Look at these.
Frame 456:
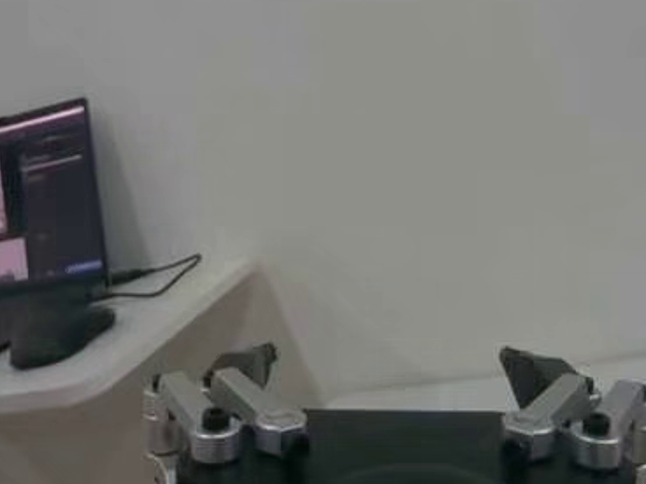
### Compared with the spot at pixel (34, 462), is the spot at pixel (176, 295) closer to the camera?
Yes

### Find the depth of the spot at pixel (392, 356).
77.0 centimetres

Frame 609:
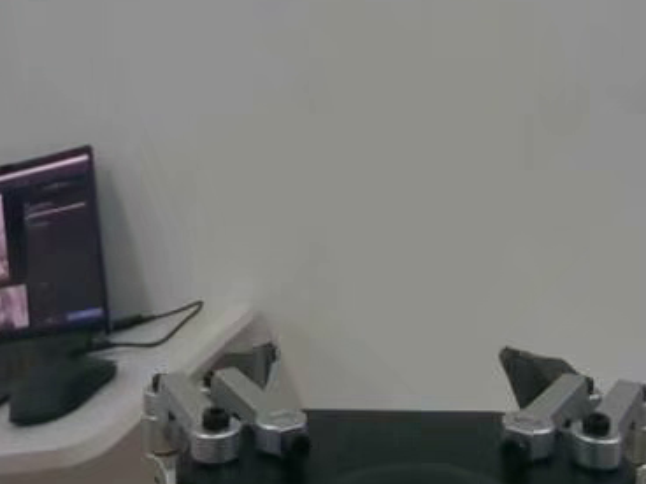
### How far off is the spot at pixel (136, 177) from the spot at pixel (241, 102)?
18.9 centimetres

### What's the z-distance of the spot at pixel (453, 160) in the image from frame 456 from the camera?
69.9 centimetres

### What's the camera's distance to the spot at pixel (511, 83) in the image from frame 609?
66.7 centimetres

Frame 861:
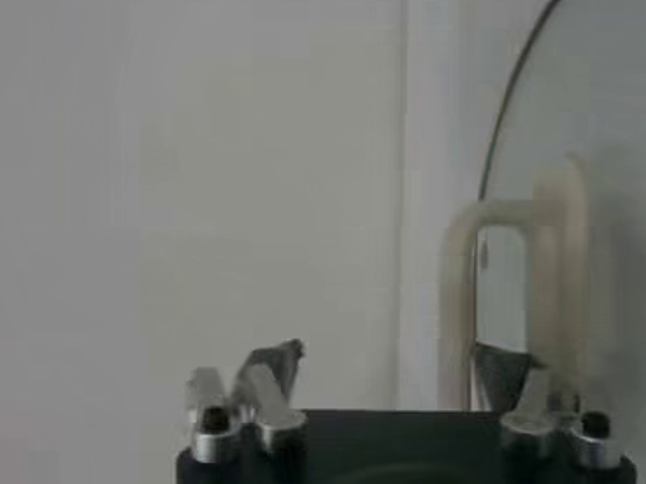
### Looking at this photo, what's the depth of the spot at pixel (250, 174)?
54.0 centimetres

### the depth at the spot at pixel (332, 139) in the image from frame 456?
73.7 centimetres

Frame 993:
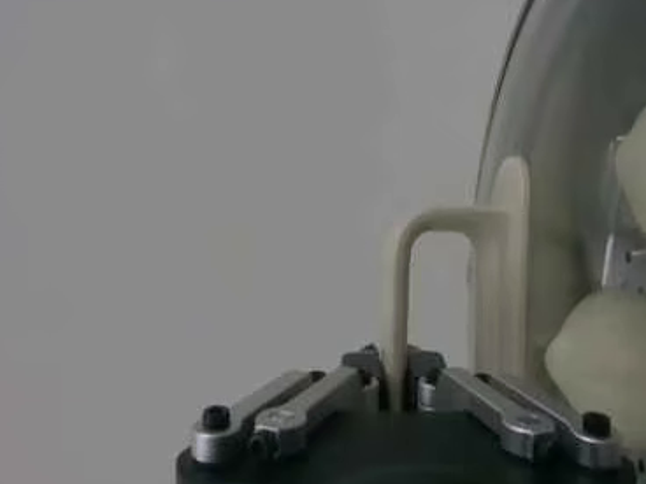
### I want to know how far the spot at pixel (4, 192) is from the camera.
57.1 centimetres

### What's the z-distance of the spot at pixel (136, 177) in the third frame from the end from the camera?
82.6 centimetres

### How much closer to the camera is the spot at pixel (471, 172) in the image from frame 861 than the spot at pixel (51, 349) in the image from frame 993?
19.1 centimetres

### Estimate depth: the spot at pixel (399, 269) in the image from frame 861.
55.3 centimetres

